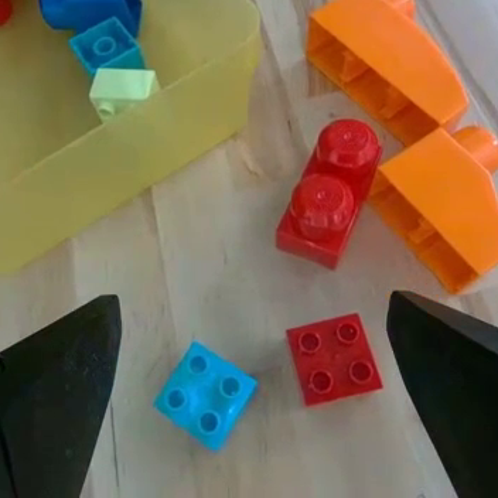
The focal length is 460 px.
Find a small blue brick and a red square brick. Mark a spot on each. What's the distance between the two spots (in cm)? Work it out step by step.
Small blue brick: pixel (205, 395), depth ~ 18.5 cm
Red square brick: pixel (334, 360), depth ~ 18.6 cm
Offset across the image ~ 5.4 cm
Depth offset = 18.6 - 18.5 = 0.1 cm
Straight-line distance = sqrt(offset across the image**2 + depth offset**2) = sqrt(5.4**2 + 0.1**2) = 5.4 cm
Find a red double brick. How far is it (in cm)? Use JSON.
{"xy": [326, 194], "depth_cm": 19.6}
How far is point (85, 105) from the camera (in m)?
0.280
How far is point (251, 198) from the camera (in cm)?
24.2
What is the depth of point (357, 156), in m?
0.204
